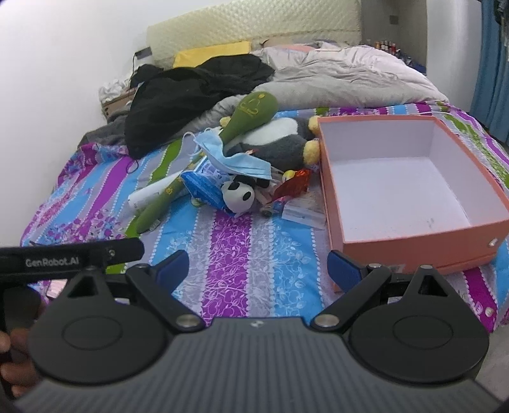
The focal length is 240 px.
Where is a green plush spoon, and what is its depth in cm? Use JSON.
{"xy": [257, 108], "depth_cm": 51.2}
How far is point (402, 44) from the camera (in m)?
1.489
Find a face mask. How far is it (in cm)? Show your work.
Position in the image: (241, 164)
Opposite edges: (194, 137), (266, 179)
Size in pixels = √((266 - 194)² + (179 - 137)²) = 83 px
True size ≈ 15.4 cm
Depth = focal length · true size / size in pixels = 240 · 15.4 / 83 = 44.5 cm
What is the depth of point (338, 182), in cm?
48.9
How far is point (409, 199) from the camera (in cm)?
41.2
